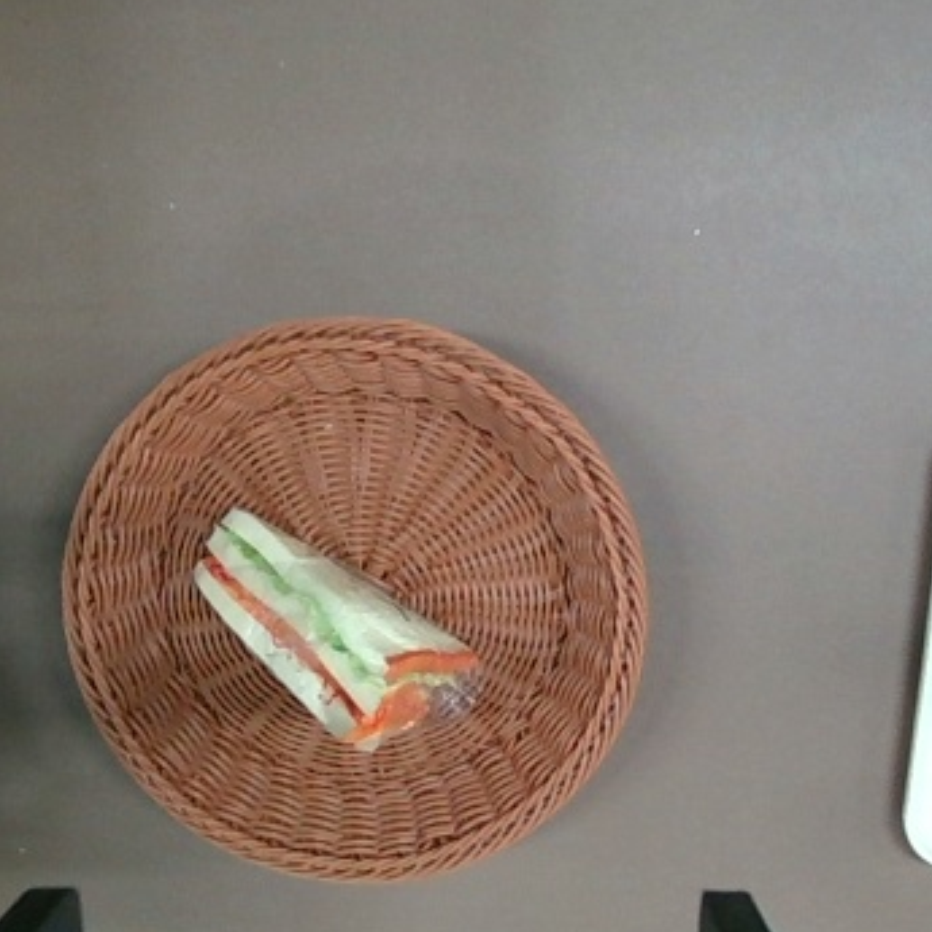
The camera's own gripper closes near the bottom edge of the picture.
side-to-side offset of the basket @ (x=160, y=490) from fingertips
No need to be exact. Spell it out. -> left by fifteen centimetres
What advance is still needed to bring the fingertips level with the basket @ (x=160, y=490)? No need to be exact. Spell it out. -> thirty-nine centimetres
